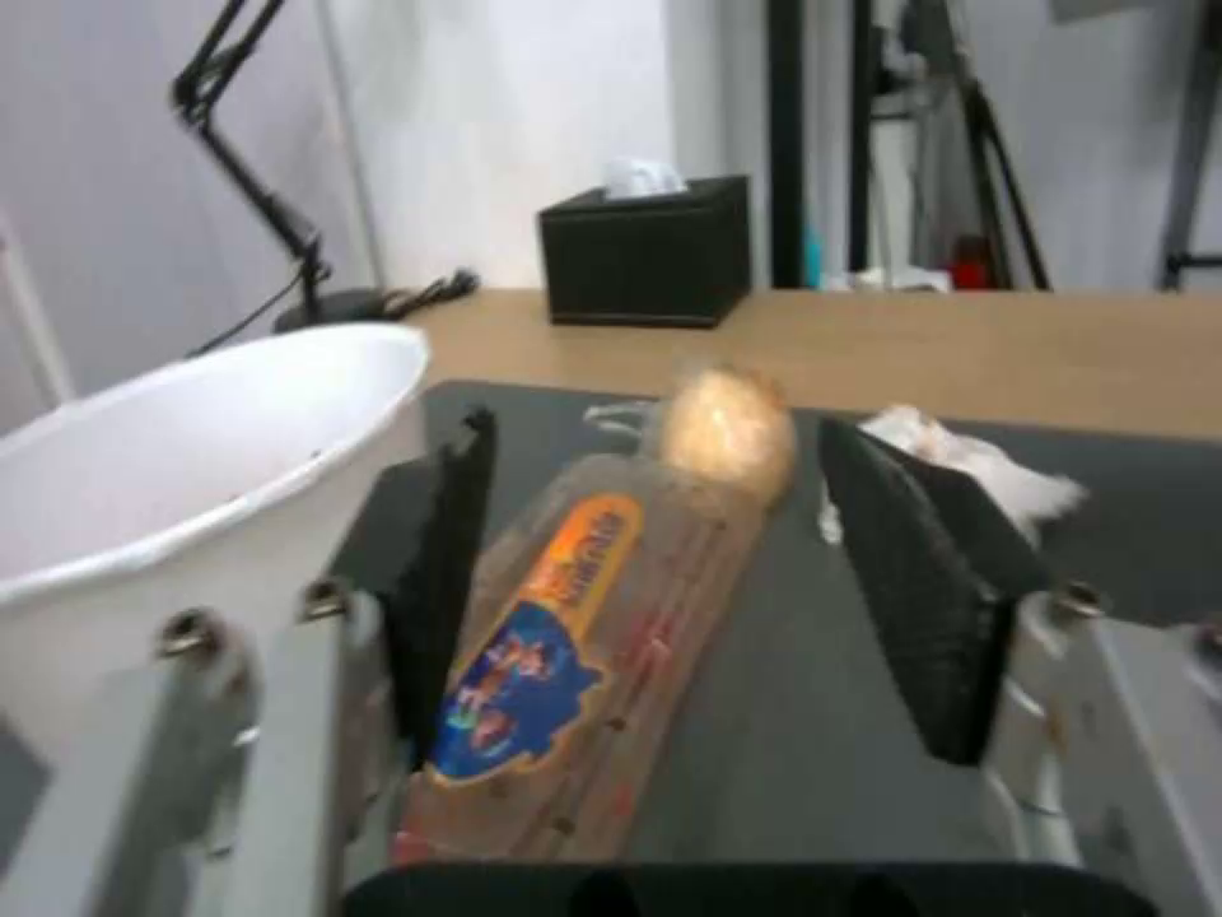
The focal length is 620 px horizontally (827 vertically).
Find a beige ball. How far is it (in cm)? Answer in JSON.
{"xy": [727, 424], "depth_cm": 33.3}
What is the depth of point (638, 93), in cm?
70.6
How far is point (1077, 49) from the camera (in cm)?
212.8
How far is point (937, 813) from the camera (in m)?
0.201
